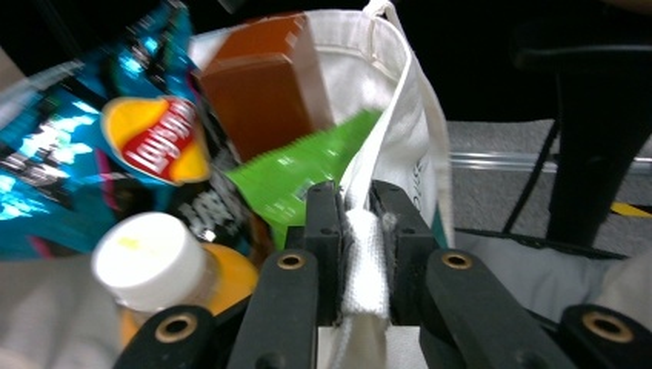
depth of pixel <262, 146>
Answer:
about 16.6cm
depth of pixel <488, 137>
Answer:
about 119.2cm
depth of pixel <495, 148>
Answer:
about 115.5cm
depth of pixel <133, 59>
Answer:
about 18.7cm
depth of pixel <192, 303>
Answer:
about 12.0cm
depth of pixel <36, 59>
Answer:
about 117.2cm
